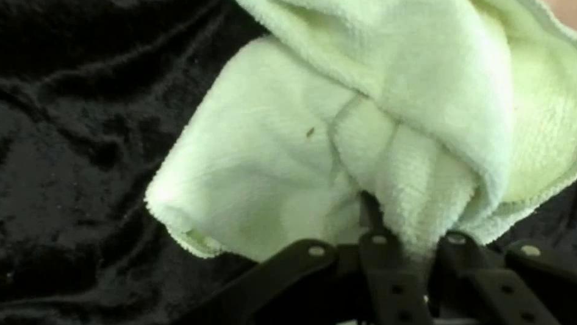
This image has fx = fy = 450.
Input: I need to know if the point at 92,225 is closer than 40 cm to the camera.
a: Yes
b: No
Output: a
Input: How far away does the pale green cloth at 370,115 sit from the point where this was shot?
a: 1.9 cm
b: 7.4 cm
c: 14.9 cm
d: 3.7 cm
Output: c
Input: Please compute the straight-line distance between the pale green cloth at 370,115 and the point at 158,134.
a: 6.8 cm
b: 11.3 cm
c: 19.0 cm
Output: b
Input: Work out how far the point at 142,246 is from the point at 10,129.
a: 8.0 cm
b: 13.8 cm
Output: a
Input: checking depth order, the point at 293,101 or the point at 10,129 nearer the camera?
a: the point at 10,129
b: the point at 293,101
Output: b
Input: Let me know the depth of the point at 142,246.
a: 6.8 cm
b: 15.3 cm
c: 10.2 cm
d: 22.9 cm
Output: d
